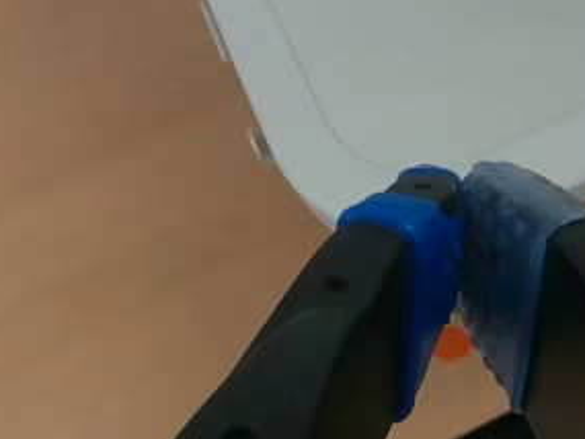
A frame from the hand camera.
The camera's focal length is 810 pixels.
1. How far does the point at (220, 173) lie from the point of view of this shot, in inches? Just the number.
21.2
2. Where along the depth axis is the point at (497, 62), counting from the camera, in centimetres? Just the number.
26.9
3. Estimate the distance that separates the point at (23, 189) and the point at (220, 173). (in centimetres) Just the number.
14.4
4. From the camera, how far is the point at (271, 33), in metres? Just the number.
0.293
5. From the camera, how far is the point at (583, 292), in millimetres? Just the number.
91
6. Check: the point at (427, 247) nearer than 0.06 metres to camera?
No
